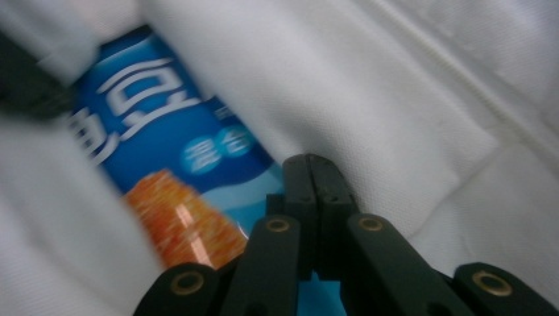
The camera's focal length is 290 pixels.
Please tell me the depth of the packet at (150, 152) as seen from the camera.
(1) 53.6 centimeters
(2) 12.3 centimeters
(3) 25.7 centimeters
(2)
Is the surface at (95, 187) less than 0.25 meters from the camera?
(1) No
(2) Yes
(2)
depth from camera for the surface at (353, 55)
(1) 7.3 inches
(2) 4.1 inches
(2)
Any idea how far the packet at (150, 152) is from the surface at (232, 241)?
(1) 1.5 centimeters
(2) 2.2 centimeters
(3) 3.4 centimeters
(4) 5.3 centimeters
(4)
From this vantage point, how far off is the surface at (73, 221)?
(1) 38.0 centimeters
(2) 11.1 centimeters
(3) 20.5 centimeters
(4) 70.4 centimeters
(2)
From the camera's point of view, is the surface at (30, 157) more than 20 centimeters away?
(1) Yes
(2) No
(2)
